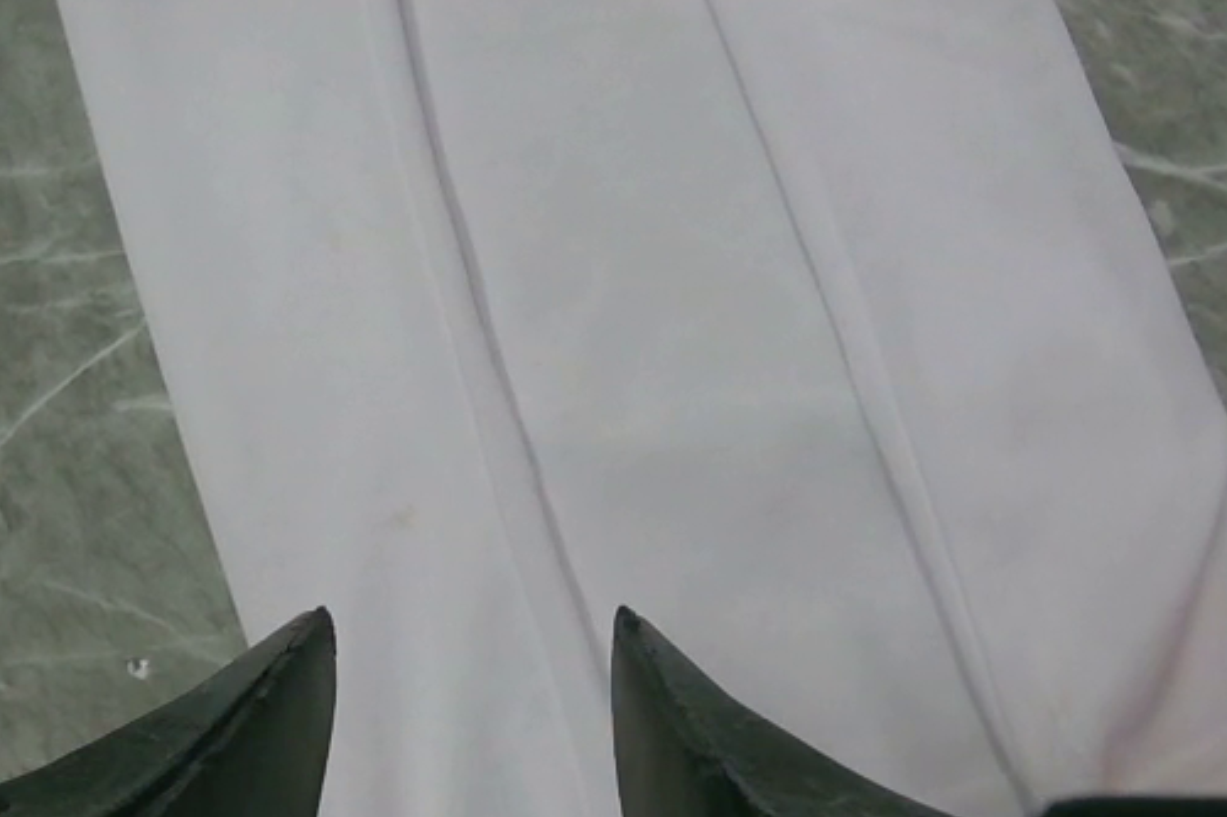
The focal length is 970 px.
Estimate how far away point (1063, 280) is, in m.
0.251
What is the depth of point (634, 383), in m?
0.271
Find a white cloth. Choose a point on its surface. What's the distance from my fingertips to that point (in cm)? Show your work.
Where the fingertips would meet: at (467, 637), depth ≈ 14.9 cm
White cloth: at (698, 278), depth ≈ 26.7 cm
Ahead = object depth - fingertip depth = 26.7 - 14.9 = 11.8 cm
Right of the fingertips ≈ 5.9 cm
Down from the fingertips ≈ -8.5 cm
Straight-line distance = sqrt(ahead^2 + right^2 + down^2) = sqrt(11.8^2 + 5.9^2 + (-8.5)^2) = 15.7 cm
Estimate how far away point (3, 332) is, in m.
0.311
